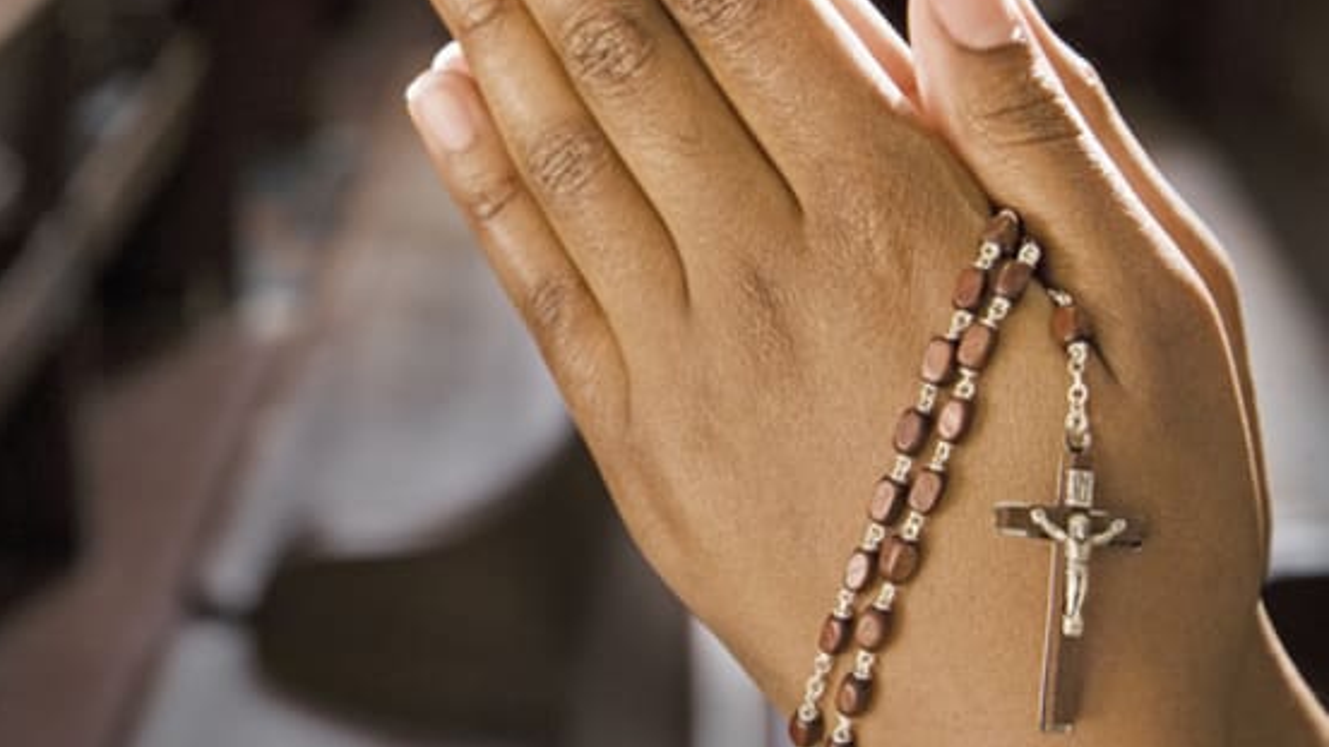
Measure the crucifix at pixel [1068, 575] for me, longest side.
4.3 centimetres.
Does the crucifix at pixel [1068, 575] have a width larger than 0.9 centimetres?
Yes.
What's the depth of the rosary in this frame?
50.1 centimetres.
